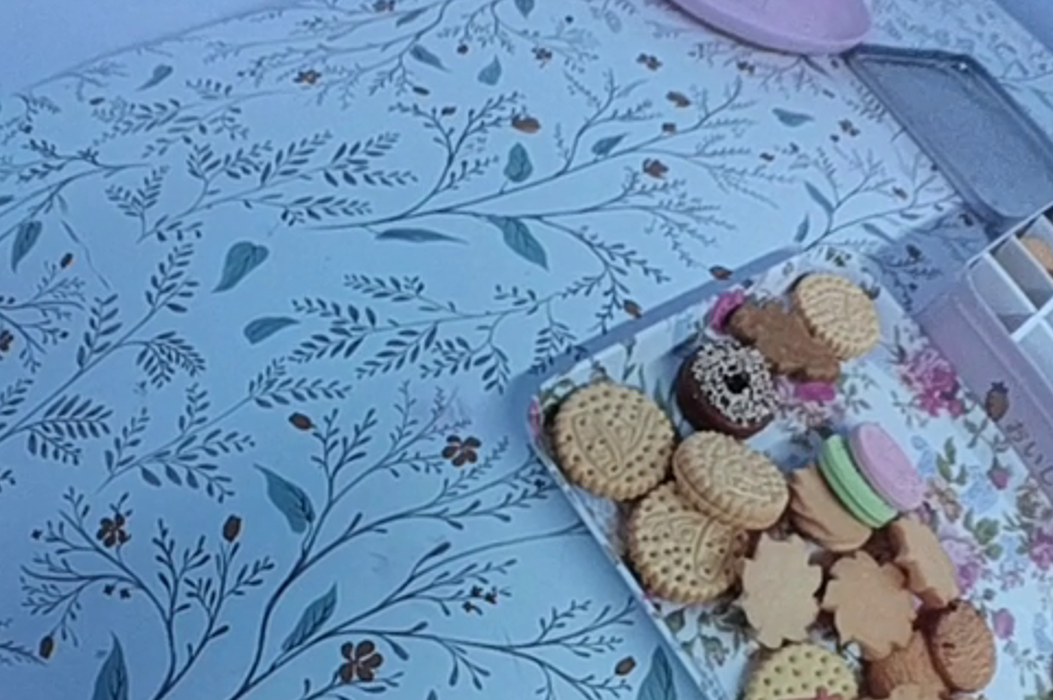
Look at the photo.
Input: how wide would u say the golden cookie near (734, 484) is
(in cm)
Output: I'd say 5 cm.
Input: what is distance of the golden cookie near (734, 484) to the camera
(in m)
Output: Close to 0.27 m.
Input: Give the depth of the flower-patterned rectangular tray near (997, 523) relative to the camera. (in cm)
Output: Somewhere near 31 cm.
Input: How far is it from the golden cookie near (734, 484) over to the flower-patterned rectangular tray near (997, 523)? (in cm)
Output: My estimate is 16 cm.
